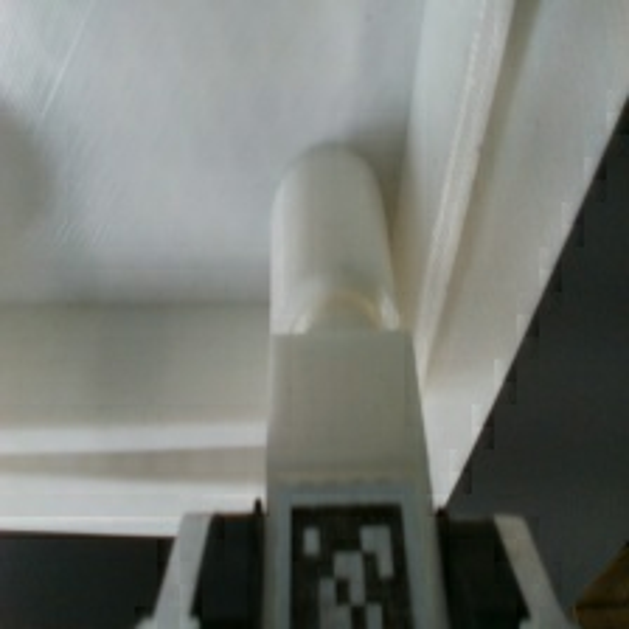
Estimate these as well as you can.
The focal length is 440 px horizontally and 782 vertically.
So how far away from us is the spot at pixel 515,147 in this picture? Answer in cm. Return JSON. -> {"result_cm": 9.1}
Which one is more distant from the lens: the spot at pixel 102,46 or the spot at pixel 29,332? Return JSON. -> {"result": "spot at pixel 29,332"}
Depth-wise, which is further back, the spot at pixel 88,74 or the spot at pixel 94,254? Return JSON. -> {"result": "spot at pixel 94,254"}
